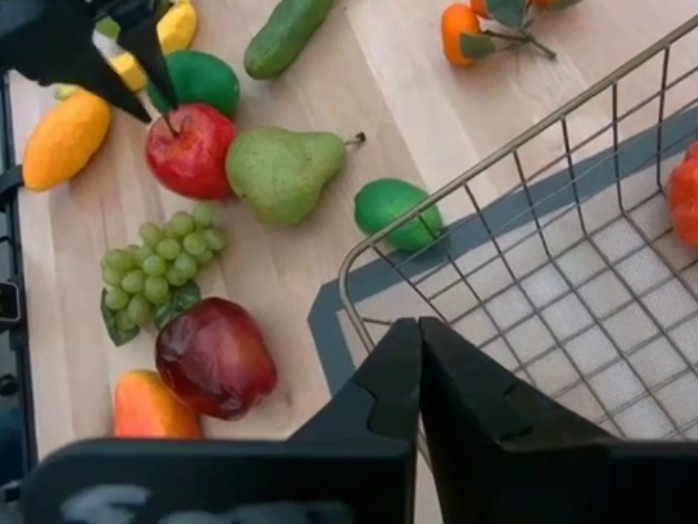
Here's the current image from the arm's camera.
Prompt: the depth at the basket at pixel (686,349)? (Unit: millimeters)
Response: About 298 millimeters from the camera.

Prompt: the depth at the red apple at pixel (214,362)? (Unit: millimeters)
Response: About 337 millimeters from the camera.

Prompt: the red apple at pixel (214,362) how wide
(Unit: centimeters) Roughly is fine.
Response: It measures about 7 centimeters.

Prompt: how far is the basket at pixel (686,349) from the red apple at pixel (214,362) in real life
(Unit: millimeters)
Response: ~302 millimeters

